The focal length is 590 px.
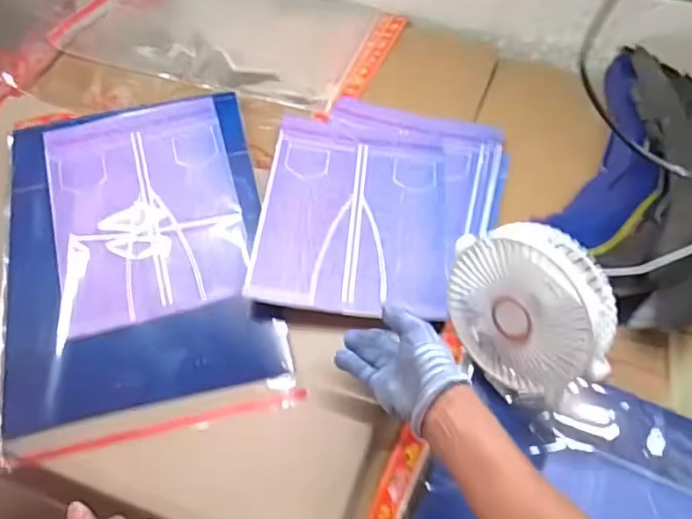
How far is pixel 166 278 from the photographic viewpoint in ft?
2.13

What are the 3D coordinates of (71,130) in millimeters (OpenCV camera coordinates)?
(-344, -161, 744)

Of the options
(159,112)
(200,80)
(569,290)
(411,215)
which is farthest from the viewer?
(200,80)

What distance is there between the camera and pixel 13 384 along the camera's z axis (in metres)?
0.59

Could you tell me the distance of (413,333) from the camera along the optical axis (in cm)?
49.7

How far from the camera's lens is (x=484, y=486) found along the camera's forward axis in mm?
405

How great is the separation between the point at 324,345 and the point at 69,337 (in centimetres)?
26.0

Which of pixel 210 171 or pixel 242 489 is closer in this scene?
pixel 242 489

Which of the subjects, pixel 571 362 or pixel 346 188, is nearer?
pixel 571 362

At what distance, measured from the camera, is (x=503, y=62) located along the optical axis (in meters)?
0.94

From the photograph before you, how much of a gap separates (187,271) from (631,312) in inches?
19.20

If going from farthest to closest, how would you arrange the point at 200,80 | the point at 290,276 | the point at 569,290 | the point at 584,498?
the point at 200,80, the point at 290,276, the point at 584,498, the point at 569,290

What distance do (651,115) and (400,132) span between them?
33.5 centimetres

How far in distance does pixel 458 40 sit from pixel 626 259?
0.50 m

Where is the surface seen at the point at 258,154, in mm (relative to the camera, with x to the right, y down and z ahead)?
(-118, -141, 792)

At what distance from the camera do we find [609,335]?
49.1 centimetres

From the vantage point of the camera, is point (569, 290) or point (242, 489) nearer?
point (569, 290)

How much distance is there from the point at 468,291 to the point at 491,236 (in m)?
0.06

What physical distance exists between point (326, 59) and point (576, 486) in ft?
2.20

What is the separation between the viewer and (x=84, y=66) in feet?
2.82

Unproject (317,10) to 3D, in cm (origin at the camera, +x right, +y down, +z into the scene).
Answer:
(-4.6, -41.2, 97.6)

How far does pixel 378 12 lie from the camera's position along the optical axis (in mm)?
1001

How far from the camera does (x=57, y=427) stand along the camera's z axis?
0.57m
